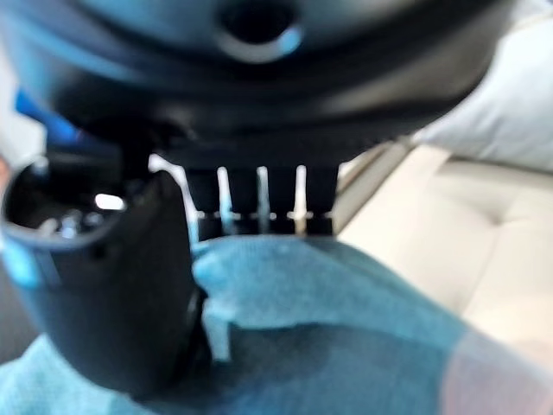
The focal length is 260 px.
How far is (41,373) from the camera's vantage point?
3.21 inches

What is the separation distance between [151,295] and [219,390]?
0.137 feet

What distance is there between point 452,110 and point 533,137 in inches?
18.95

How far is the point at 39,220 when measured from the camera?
0.182 feet

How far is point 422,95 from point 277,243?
0.228 ft

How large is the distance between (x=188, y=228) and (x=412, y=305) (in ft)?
0.30

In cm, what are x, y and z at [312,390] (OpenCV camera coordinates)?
(1.2, 5.6, 8.4)

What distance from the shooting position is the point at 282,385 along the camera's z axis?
0.275 ft

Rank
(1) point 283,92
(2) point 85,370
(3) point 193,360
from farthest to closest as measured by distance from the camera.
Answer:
(3) point 193,360 → (2) point 85,370 → (1) point 283,92

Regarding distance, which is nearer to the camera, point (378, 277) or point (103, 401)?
point (103, 401)

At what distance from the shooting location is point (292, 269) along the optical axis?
0.10 meters

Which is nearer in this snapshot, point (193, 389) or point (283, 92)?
point (283, 92)

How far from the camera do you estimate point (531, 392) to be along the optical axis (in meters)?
0.10

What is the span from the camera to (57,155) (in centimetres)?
5.2

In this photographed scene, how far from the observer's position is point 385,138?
0.06 meters

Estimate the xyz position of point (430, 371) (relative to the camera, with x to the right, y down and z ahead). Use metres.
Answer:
(0.058, 0.057, 0.097)

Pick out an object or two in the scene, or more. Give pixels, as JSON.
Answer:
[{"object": "pale grey cushion", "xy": [500, 96]}, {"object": "blue cloth", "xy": [345, 328]}]

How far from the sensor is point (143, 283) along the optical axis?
6.1 cm
